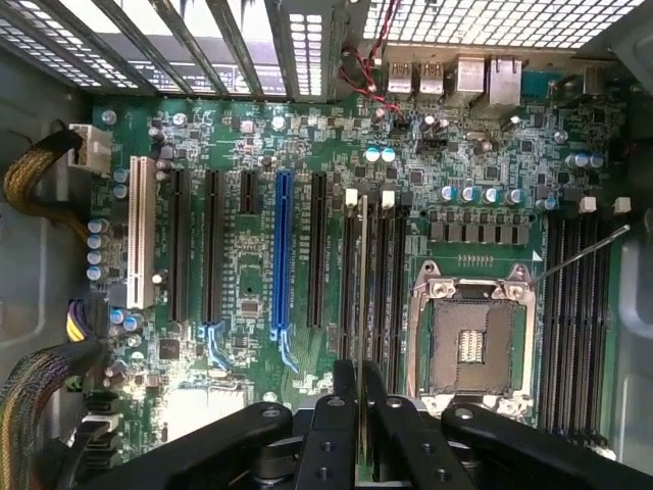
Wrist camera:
> In this image, is the CPU socket narrower than 3.2 cm?
No
> From where this photo was taken, how far away is the motherboard (cm)?
24.1
